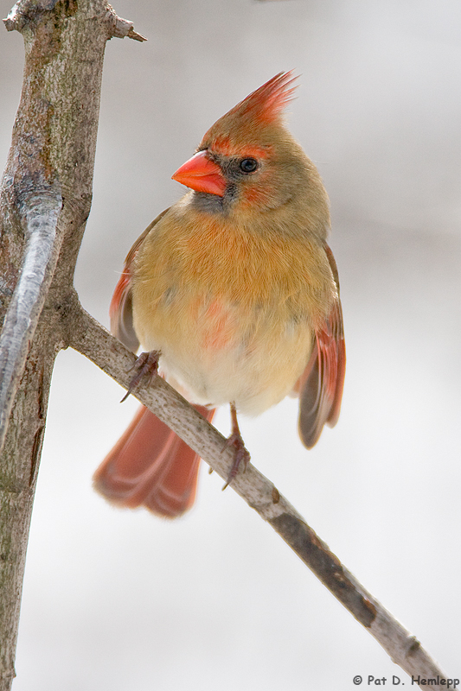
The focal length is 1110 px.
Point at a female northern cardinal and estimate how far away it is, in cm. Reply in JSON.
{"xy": [230, 297], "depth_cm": 41.9}
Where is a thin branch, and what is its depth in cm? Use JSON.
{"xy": [252, 492], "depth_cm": 38.5}
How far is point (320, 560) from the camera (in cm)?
36.7
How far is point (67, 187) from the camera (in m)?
0.315
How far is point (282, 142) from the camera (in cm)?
45.4
